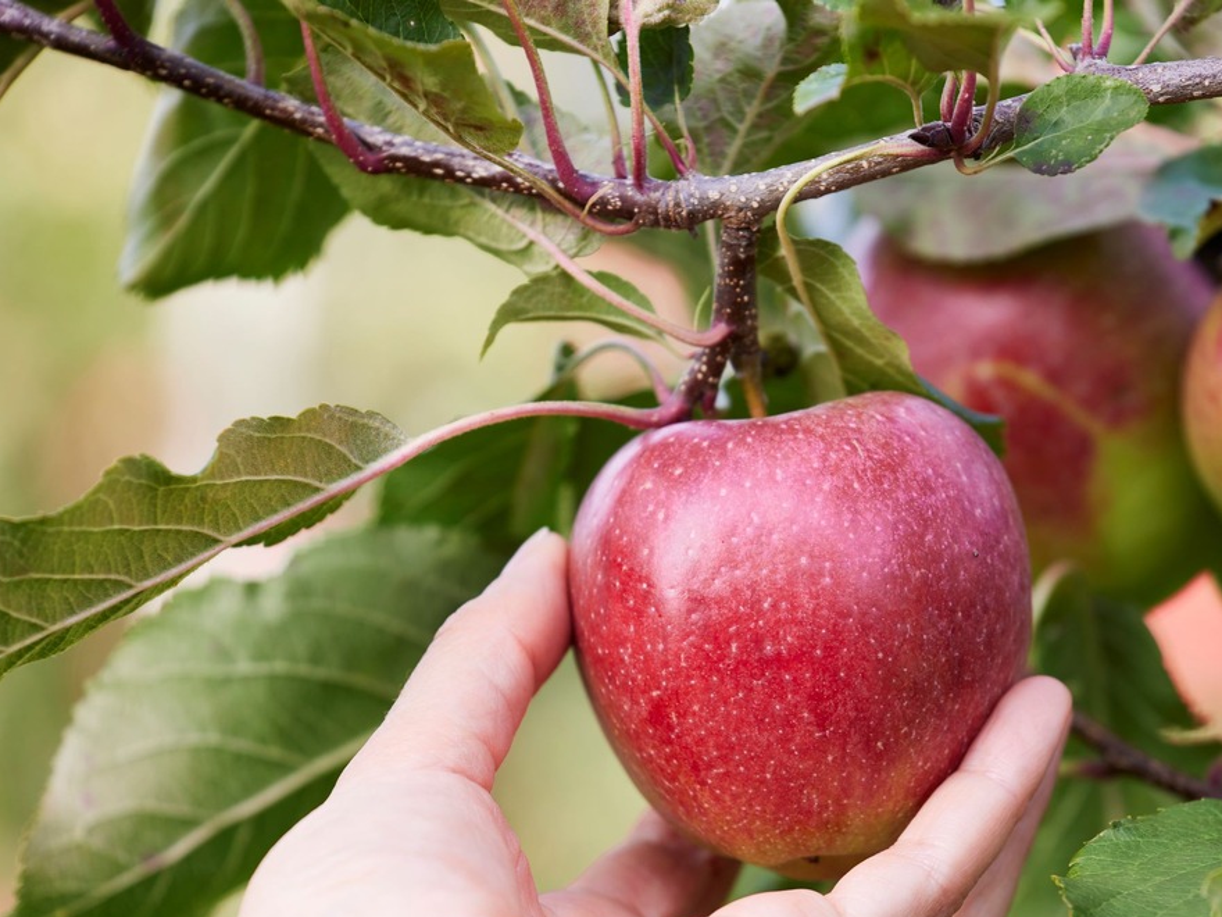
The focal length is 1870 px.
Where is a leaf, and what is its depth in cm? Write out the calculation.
Location: (1014, 200)
Edge pixels: (861, 210), (1187, 143)
Size in pixels = √((1187 - 861)² + (210 - 143)²) = 333 px
Real size ≈ 7.4 cm
Distance from the camera = focal length × real size / size in pixels = 1870 × 7.4 / 333 = 41.6 cm
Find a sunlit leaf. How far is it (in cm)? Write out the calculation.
Location: (1075, 122)
Edge pixels: (1013, 153), (1137, 89)
Size in pixels = √((1137 - 1013)² + (153 - 89)²) = 140 px
Real size ≈ 2.1 cm
Distance from the camera = focal length × real size / size in pixels = 1870 × 2.1 / 140 = 28.1 cm
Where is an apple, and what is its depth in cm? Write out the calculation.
Location: (800, 620)
Edge pixels: (672, 820), (939, 407)
Size in pixels = √((939 - 672)² + (820 - 407)²) = 492 px
Real size ≈ 8.2 cm
Distance from the camera = focal length × real size / size in pixels = 1870 × 8.2 / 492 = 31.2 cm
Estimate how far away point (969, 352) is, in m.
0.43
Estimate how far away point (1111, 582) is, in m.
0.46
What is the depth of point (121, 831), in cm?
36.9
